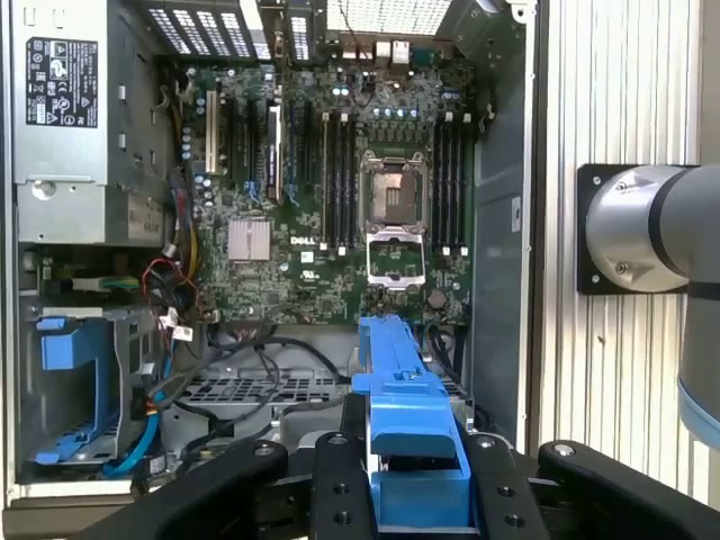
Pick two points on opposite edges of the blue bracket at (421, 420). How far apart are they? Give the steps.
Actual size ≈ 2.1 cm
Opposite edges: (370, 430), (452, 415)
Size in pixels = √((452 − 370)² + (430 − 415)²) = 83 px
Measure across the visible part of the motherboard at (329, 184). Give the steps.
Actual size ≈ 28.7 cm
Opposite edges: (329, 65), (329, 323)
Size in pixels = 323 − 65 = 258 px
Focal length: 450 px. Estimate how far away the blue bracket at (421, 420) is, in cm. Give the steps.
Depth = focal length × actual size / size in pixels = 450 × 2.1 / 83 = 11.4 cm
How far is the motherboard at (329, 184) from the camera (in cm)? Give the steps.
Depth = focal length × actual size / size in pixels = 450 × 28.7 / 258 = 50.1 cm
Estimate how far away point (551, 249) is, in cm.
55.5
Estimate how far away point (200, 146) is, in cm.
48.0
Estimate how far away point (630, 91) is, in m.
0.550
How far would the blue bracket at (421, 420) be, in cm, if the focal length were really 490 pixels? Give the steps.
Depth = focal length × actual size / size in pixels = 490 × 2.1 / 83 = 12.4 cm
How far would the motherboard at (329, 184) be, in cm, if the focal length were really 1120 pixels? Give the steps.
Depth = focal length × actual size / size in pixels = 1120 × 28.7 / 258 = 124.6 cm
